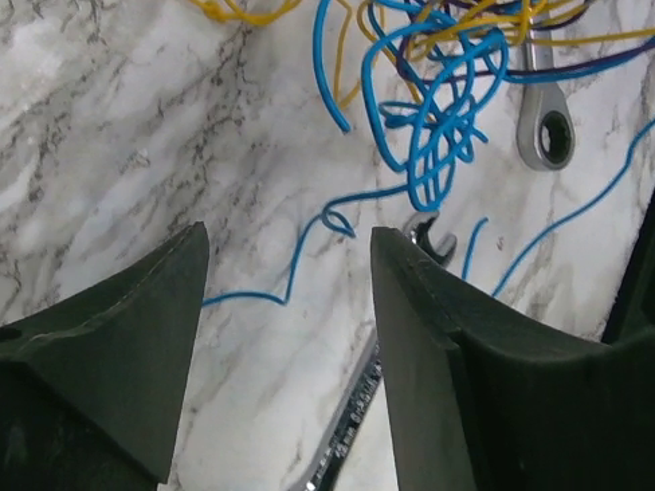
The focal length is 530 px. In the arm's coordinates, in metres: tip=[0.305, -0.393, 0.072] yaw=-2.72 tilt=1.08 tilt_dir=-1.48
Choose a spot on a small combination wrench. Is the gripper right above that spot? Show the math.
Small combination wrench: at (340, 436)
Going straight down, the gripper lands at: (225, 239)
Error right in the picture ≈ 0.052 m
Error up in the picture ≈ -0.080 m
Picture right, in the arm's axes = (cos(yaw), sin(yaw)) = (cos(-2.72), sin(-2.72)) = (-0.912, -0.409)
Picture up, in the arm's axes = (-sin(yaw), cos(yaw)) = (0.409, -0.912)
Move = error right × picture right + error up × picture up = 0.052 × (-0.912, -0.409) + (-0.080) × (0.409, -0.912) = (-0.080, 0.052) m
Goal = tip + move = (0.305, -0.393) + (-0.080, 0.052) = (0.225, -0.341) m
Distance to move = √((-0.080)² + 0.052²) = 0.095 m
Lined up (within 0.02 m)? 0.095 ≥ 0.02, so no
